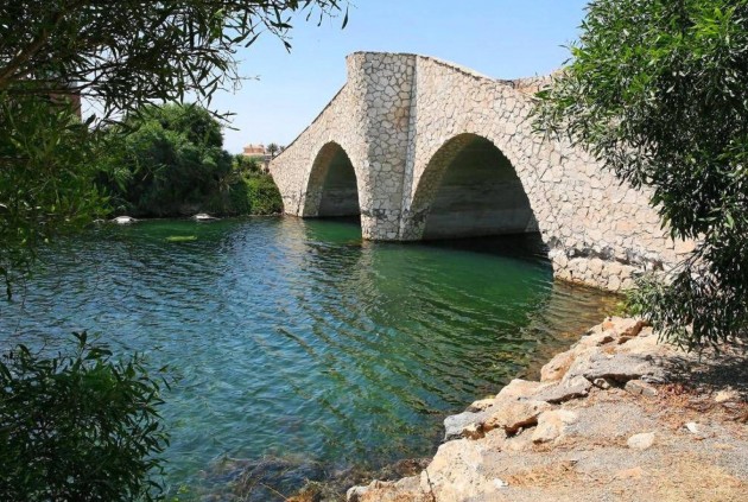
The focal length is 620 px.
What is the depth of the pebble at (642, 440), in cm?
487.9
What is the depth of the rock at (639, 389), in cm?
598.4
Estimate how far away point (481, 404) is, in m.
7.30
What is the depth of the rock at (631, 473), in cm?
435.5
